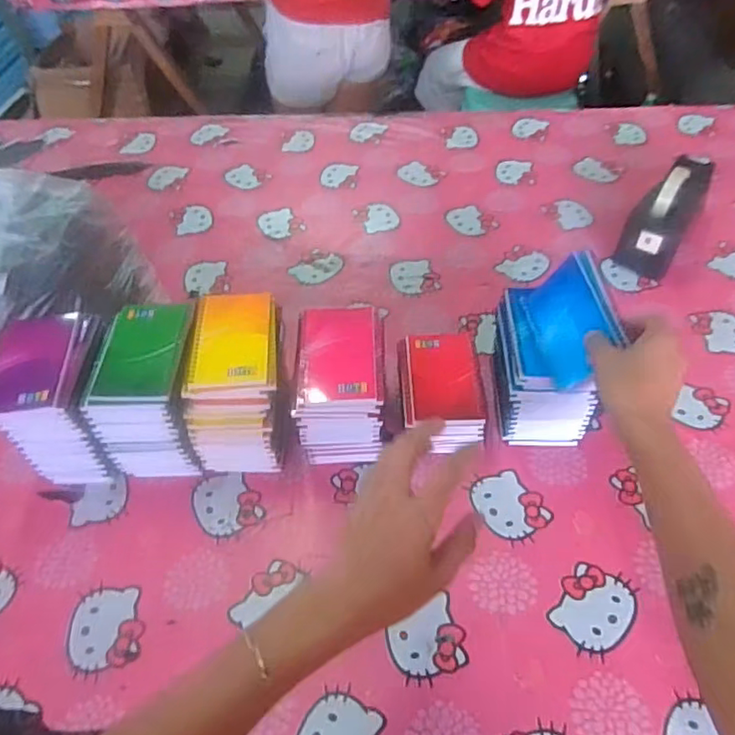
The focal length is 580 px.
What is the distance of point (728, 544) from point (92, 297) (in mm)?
780

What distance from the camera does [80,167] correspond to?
1131mm

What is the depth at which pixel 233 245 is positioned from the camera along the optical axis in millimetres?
977

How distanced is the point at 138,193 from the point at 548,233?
728 millimetres

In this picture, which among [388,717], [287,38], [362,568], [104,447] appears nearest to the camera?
[362,568]

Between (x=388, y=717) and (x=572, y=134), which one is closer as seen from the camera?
(x=388, y=717)

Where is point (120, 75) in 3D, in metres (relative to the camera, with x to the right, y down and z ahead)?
(-1.036, -1.226, 2.442)

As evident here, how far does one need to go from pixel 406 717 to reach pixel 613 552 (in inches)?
10.73

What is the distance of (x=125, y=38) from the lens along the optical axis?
2364mm

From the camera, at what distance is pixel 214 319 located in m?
0.647

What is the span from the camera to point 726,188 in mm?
1013

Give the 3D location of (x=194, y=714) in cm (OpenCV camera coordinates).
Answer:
(-10.2, 20.5, 34.3)

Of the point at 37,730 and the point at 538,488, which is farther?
the point at 538,488

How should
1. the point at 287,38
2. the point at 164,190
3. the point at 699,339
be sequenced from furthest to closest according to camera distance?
the point at 287,38 → the point at 164,190 → the point at 699,339

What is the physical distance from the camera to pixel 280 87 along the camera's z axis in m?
1.792

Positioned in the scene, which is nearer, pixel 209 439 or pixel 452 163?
pixel 209 439

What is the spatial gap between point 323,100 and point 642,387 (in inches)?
64.06

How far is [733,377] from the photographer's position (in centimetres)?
75.8

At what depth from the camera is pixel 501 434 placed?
0.708 meters

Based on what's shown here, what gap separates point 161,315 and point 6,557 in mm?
316

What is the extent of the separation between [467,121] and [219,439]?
89.6 centimetres

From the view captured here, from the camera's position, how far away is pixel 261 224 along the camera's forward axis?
1004 mm

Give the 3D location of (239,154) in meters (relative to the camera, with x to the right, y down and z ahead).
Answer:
(-0.255, -0.426, 1.163)
